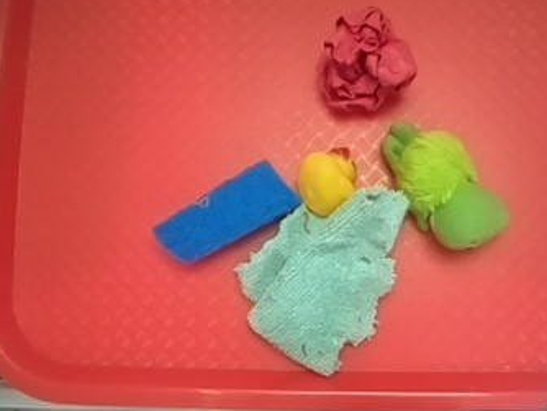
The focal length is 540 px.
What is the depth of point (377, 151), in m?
0.29
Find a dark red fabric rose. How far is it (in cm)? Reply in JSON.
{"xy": [366, 59], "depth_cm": 26.1}
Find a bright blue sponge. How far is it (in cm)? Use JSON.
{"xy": [228, 212], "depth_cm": 26.6}
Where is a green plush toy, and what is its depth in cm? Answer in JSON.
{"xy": [446, 189], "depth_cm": 25.4}
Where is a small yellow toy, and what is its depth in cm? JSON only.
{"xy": [326, 182], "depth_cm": 25.9}
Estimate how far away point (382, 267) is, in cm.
26.1
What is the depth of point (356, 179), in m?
0.27
